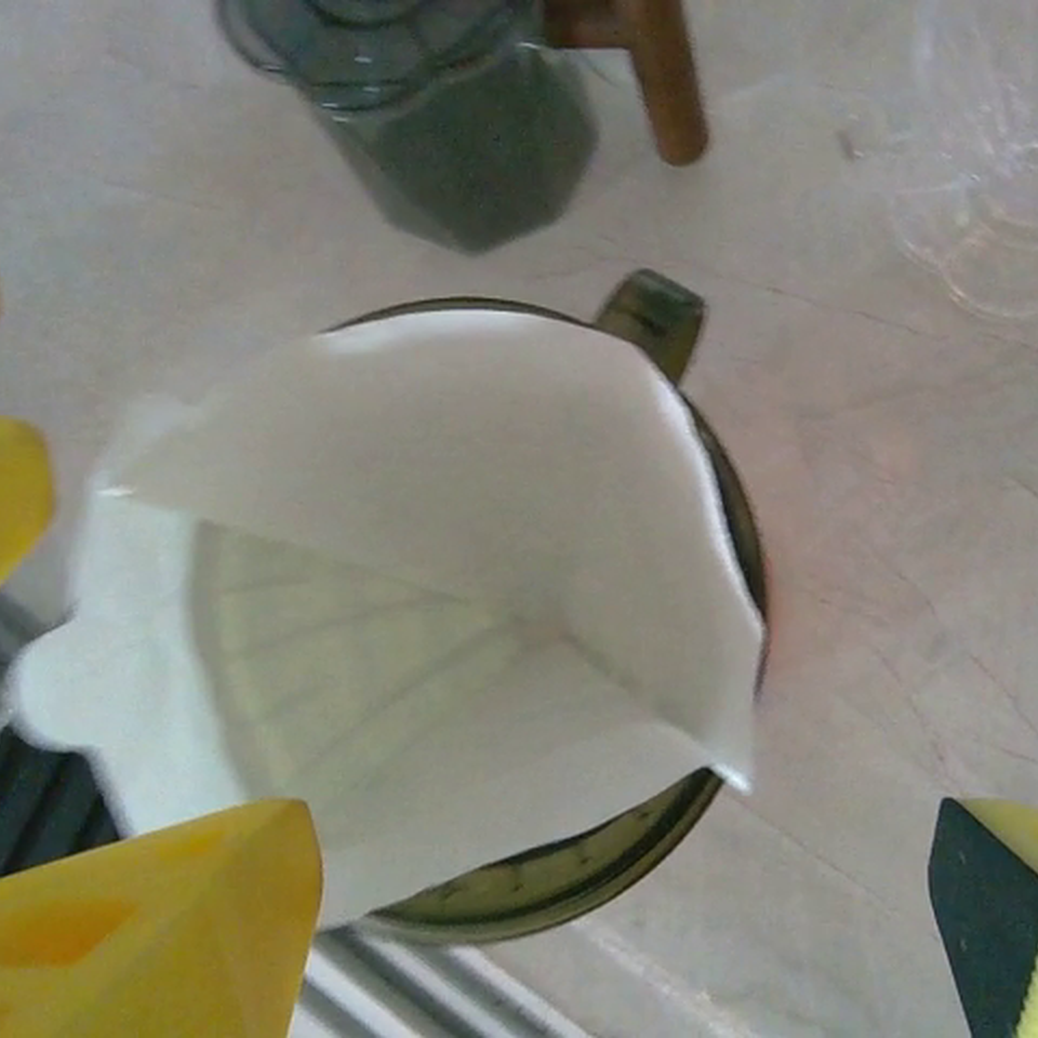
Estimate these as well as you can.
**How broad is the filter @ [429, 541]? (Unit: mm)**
About 107 millimeters, judging by the image.

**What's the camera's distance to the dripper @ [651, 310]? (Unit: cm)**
Somewhere near 15.1 centimeters.

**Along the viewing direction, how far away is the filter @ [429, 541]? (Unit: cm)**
That's 16.8 centimeters.

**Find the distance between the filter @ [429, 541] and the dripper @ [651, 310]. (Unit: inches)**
Roughly 2.4 inches in a straight line.

